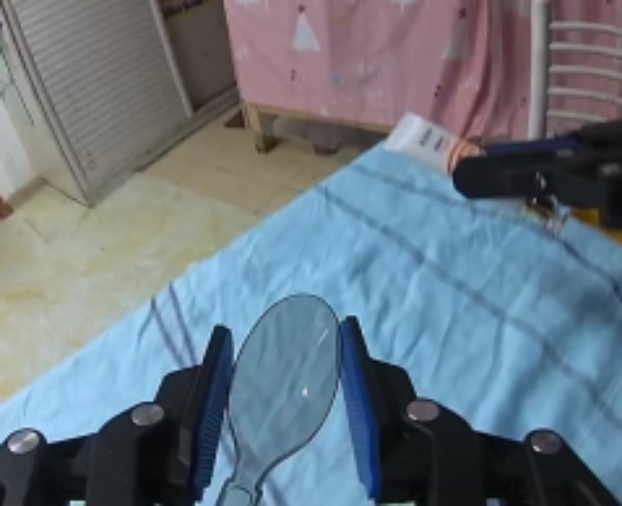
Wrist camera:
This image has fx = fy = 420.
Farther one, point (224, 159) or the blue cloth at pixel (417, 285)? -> Point (224, 159) lies farther out.
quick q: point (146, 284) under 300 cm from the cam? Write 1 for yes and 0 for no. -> 1
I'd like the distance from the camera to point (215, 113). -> Point (215, 113) sits about 225.9 cm away.
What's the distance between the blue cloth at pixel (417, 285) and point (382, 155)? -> They're about 15.6 cm apart.
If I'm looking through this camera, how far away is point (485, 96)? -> 116.0 cm, roughly.
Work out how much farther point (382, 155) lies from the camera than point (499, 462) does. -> by 30.0 cm
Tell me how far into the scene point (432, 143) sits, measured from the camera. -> Somewhere near 17.3 cm.
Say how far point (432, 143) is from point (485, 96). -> About 118.8 cm, straight-line.
